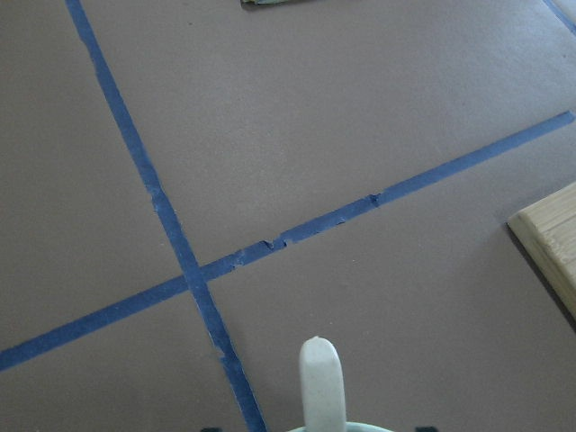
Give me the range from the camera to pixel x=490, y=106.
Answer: 325 millimeters
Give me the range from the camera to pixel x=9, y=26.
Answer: 294 millimeters
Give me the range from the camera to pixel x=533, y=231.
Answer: 271 millimeters
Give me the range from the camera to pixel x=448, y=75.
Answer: 332 millimeters
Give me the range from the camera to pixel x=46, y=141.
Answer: 264 millimeters
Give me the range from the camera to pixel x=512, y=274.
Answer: 272 millimeters
